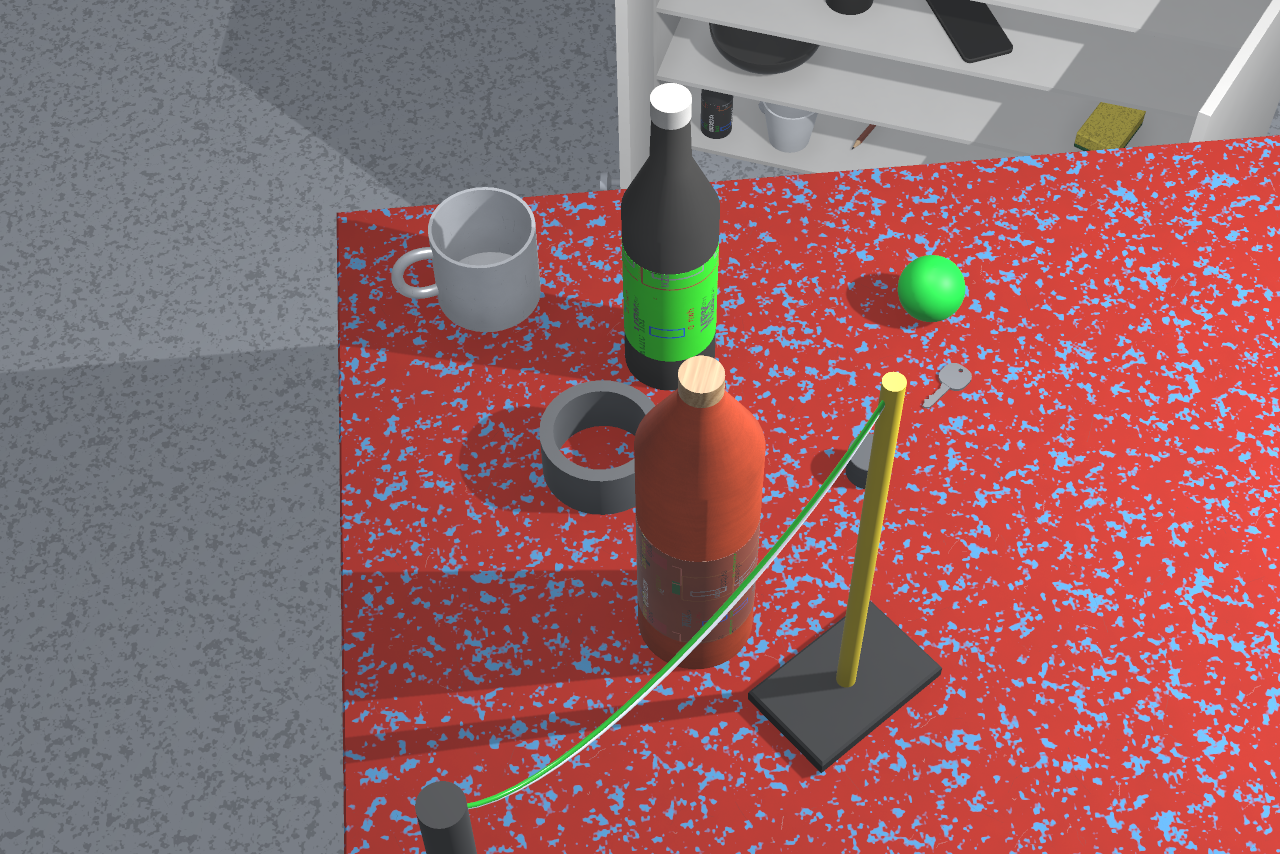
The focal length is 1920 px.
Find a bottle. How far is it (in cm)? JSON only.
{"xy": [669, 249], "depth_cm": 145.0}
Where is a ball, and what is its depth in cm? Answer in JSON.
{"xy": [931, 288], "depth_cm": 159.2}
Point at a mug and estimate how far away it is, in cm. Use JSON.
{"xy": [479, 241], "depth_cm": 166.8}
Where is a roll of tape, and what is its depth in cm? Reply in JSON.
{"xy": [578, 417], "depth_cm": 155.7}
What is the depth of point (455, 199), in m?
1.614
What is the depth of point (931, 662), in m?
1.429
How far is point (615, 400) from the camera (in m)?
1.544
